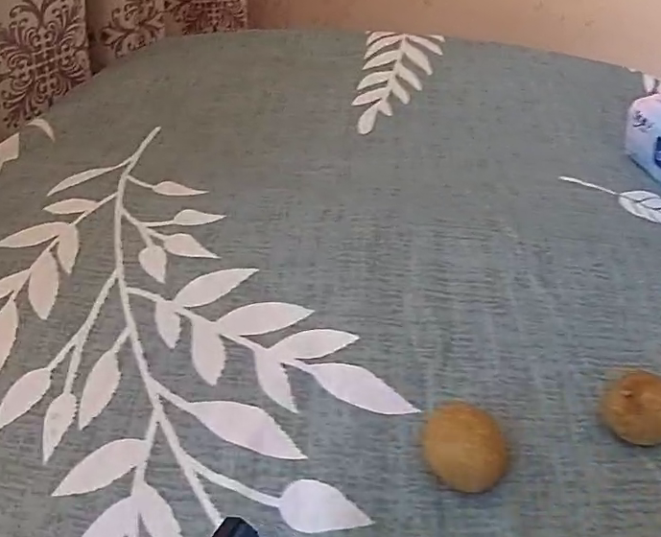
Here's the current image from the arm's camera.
Q: I'm checking: the point at (418, 451) further than 0.5 m from the camera? Yes or no?
A: no
Q: What's the camera depth reading for the point at (235, 139)? I need it in m. A rough figure will do.
A: 0.37 m
Q: Say the depth of the point at (531, 52). I need it in m. A rough figure will do.
A: 0.47 m
Q: Let me check the distance from the point at (486, 447) to the point at (418, 451). I need it in m. A rough figure will do.
A: 0.03 m
Q: How much is the distance from the point at (235, 139) to the point at (209, 10)? I need it in m. A rough figure will do.
A: 0.44 m
Q: Is the separation between the point at (173, 380) and the camera under 0.09 m? Yes or no?
A: no
Q: How far from the camera would you say the point at (486, 447) is? I need it in m. A rough figure will do.
A: 0.16 m
